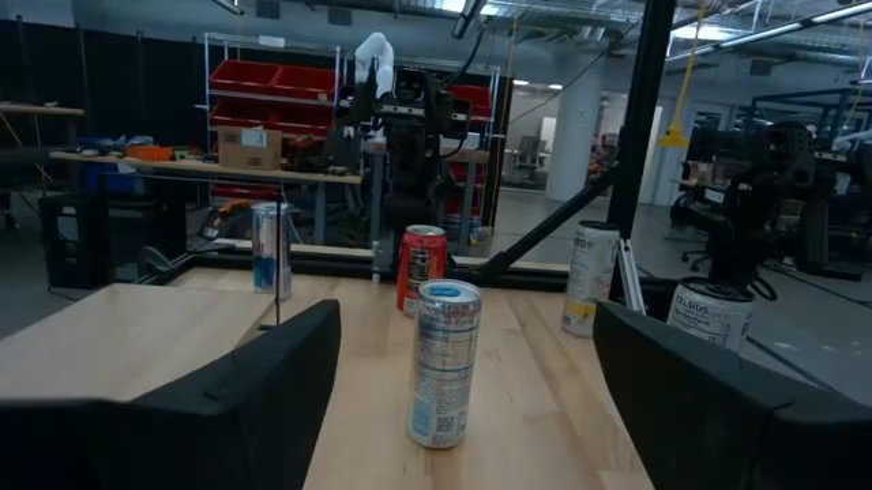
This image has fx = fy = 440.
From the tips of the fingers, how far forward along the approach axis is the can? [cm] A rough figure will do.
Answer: approximately 20 cm
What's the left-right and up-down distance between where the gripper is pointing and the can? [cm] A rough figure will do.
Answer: left: 0 cm; down: 15 cm
